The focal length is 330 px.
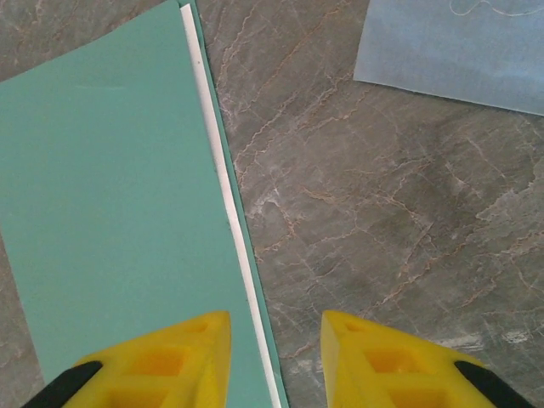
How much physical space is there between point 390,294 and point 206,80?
0.17m

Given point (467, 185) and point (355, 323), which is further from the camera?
point (467, 185)

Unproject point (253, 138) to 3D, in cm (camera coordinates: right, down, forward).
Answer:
(-1.3, -3.9, 20.6)

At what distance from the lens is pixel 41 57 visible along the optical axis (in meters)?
0.27

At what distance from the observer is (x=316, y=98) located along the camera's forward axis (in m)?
0.19

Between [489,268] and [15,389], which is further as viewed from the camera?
[15,389]

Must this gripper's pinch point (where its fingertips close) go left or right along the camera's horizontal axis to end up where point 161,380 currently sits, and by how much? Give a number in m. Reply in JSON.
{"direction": "left", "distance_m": 0.020}

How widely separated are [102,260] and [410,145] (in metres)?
0.25

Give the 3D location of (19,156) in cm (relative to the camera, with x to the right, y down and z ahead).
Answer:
(-23.4, -4.1, 30.1)

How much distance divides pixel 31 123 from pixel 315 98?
0.26 meters

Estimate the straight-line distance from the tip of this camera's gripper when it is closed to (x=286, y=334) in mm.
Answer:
136

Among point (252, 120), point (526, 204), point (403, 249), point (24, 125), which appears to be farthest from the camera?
point (24, 125)

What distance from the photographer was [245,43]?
0.20 meters

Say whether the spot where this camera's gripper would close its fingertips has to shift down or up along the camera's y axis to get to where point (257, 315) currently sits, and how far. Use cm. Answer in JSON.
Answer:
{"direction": "down", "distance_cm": 4.2}

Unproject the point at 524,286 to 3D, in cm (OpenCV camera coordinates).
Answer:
(12.1, 4.1, 16.1)

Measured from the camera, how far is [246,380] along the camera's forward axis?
0.24m

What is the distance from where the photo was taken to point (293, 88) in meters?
0.19

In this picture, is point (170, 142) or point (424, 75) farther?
point (170, 142)

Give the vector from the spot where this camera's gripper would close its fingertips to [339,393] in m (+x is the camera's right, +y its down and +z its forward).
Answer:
(0.013, 0.006, -0.023)

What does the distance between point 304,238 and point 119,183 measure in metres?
0.15

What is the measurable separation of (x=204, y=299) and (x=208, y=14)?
19.1 centimetres

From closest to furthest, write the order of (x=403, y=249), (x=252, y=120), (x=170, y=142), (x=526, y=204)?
(x=526, y=204)
(x=403, y=249)
(x=252, y=120)
(x=170, y=142)

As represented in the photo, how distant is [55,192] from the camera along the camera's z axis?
28.8cm

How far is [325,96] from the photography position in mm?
184

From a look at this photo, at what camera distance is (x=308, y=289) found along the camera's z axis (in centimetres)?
20.7

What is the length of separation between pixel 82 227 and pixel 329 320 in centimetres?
26.7

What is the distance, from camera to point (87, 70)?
25.2 centimetres
